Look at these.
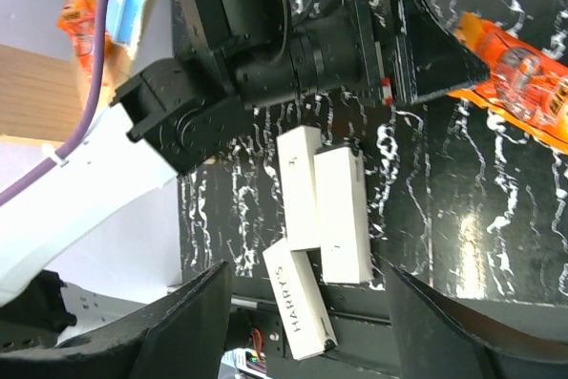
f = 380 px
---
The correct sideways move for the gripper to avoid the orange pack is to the left.
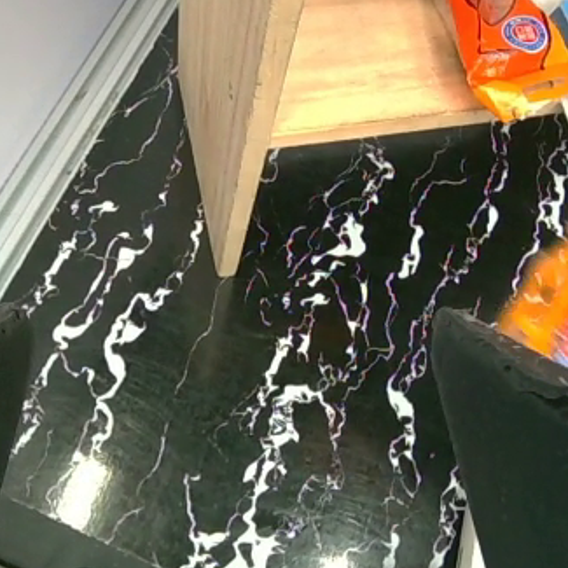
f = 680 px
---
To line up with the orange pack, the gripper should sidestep right.
